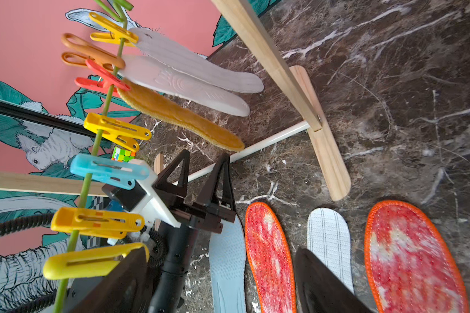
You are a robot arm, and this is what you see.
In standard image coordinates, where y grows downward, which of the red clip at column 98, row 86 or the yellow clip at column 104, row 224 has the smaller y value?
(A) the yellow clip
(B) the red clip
(B)
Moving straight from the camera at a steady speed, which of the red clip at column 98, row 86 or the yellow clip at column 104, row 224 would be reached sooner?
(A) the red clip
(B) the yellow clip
(B)
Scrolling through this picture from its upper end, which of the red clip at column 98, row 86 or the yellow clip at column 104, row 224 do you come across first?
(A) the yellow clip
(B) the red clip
(B)
